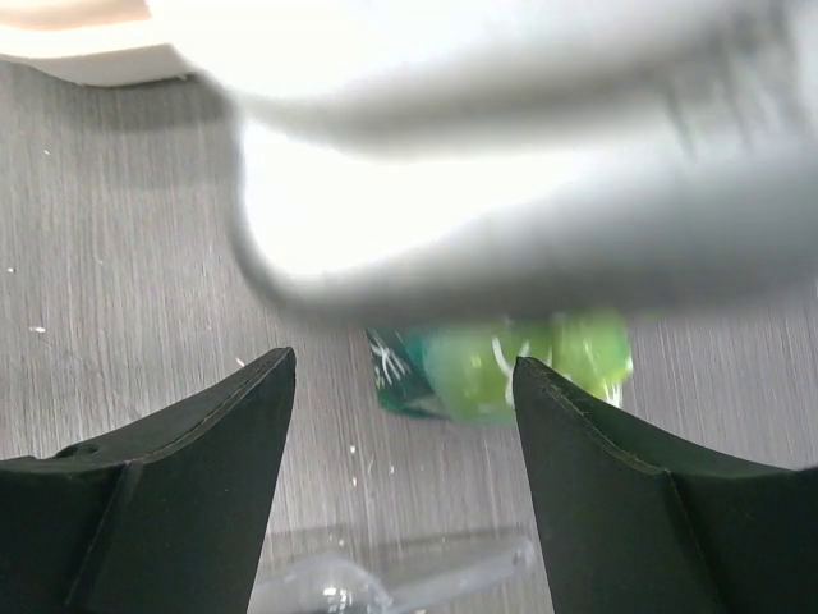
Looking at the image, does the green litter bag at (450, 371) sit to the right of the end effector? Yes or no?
yes

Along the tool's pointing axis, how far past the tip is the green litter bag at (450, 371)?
3.3 cm

